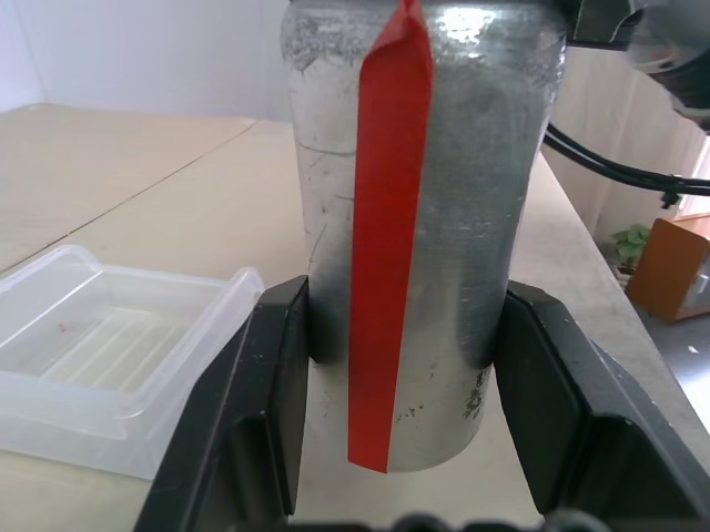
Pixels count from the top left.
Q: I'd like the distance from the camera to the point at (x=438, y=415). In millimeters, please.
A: 89 millimeters
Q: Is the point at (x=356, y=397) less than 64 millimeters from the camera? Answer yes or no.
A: no
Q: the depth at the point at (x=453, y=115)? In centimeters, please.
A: 6.2 centimeters
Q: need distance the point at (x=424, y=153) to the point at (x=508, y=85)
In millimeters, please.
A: 15 millimeters
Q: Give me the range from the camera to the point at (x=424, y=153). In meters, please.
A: 0.064 meters
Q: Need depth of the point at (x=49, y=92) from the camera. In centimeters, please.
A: 76.1 centimeters
